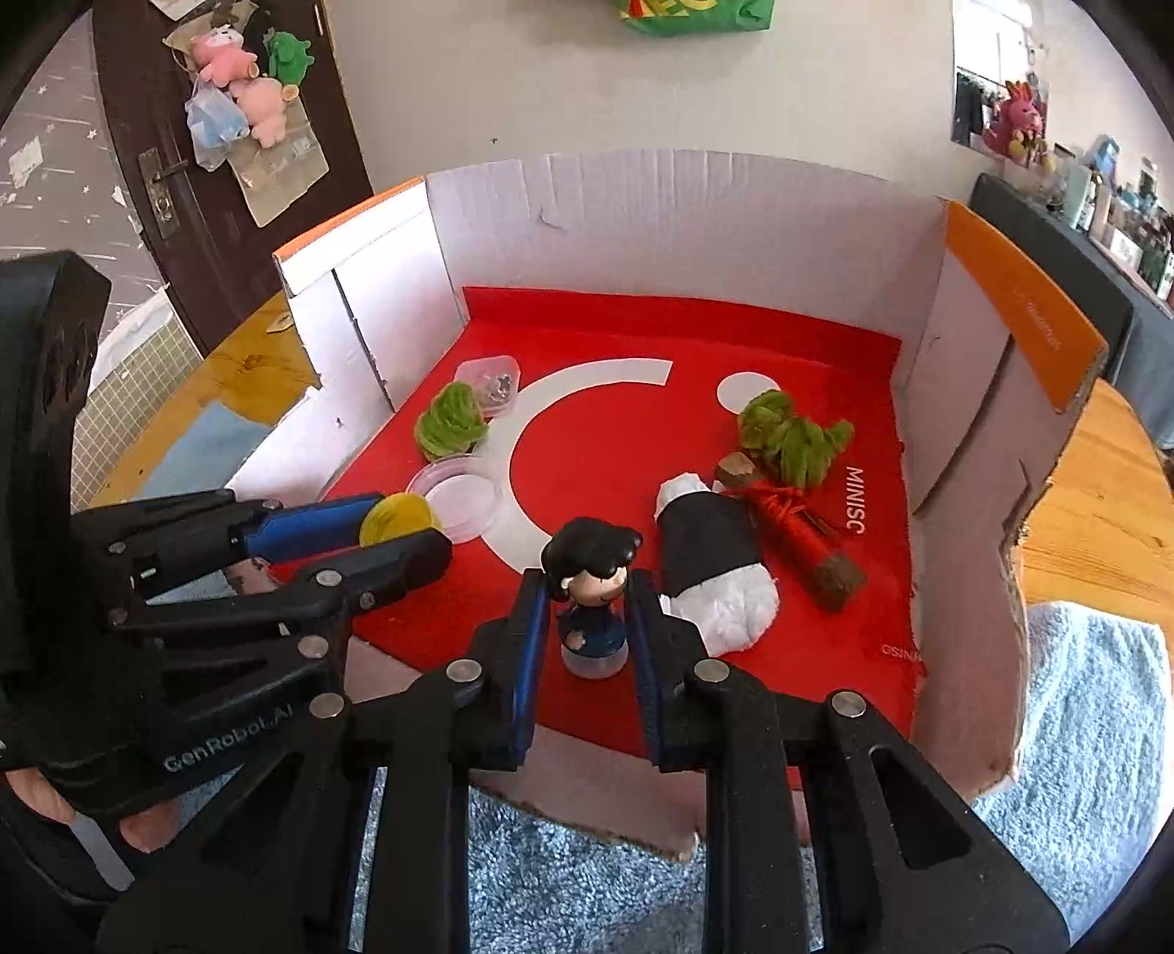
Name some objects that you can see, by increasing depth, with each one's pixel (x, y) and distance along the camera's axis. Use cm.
cardboard box: [930, 712], 9.1 cm
black and white roll: [715, 577], 12.7 cm
red cylindrical bundle: [812, 545], 13.5 cm
green yarn bundle: [795, 449], 15.6 cm
clear plastic container: [463, 492], 18.8 cm
green yarn bundle: [453, 422], 19.3 cm
clear plastic container: [494, 381], 21.7 cm
blue towel: [215, 445], 25.7 cm

